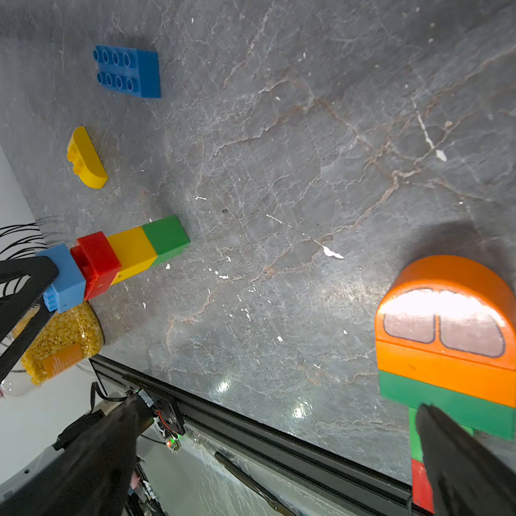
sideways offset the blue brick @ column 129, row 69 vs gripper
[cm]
12.3 to the left

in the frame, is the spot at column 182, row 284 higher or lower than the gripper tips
higher

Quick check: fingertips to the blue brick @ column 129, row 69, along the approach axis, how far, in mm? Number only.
211

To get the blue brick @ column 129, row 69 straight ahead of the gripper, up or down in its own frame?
up

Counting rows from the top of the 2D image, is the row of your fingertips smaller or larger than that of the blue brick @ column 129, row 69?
larger

